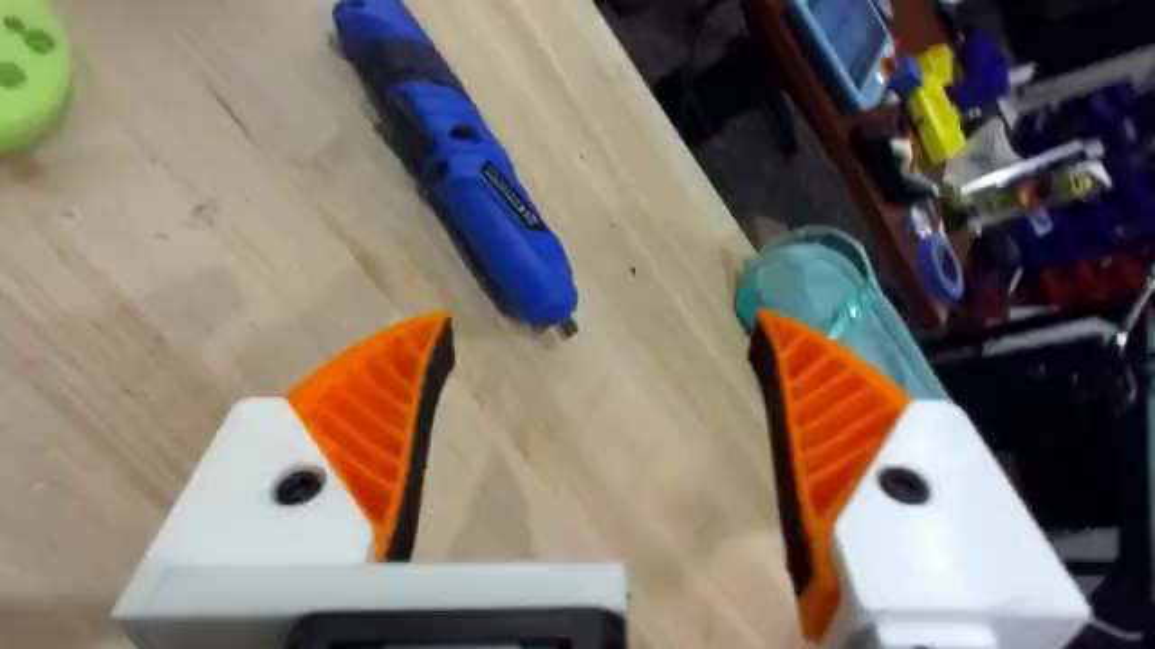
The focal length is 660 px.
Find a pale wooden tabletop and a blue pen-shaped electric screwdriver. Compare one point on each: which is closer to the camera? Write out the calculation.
Pale wooden tabletop: at (215, 271), depth ≈ 15.9 cm
Blue pen-shaped electric screwdriver: at (452, 154), depth ≈ 18.9 cm
Depths: 15.9 < 18.9
Answer: pale wooden tabletop
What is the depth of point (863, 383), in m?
0.148
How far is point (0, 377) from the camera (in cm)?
13.4
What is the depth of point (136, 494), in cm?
15.9
